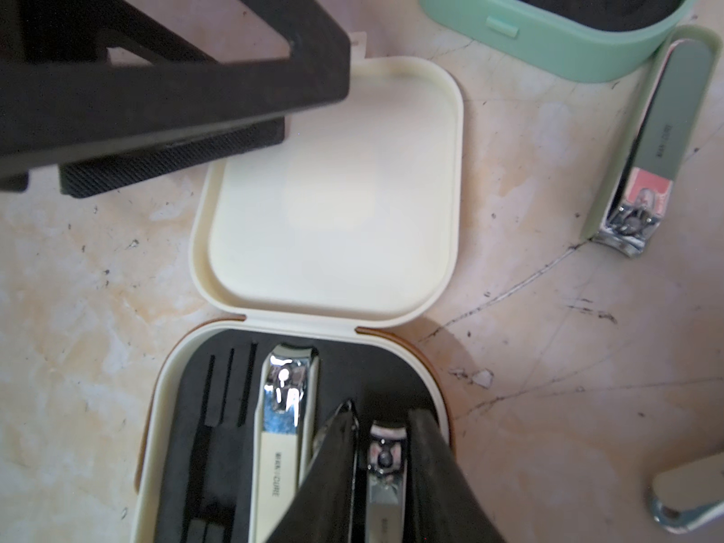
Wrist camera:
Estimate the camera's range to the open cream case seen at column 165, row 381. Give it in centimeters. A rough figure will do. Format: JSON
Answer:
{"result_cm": 12}
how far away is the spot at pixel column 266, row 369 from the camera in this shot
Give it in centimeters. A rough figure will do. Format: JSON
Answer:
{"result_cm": 10}
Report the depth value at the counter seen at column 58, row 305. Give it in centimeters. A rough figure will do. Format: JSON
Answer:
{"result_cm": 16}
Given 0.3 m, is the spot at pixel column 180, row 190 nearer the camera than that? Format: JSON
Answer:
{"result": true}
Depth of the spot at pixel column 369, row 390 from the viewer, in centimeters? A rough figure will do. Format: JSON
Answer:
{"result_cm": 11}
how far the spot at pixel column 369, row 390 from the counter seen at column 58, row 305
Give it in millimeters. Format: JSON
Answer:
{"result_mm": 162}
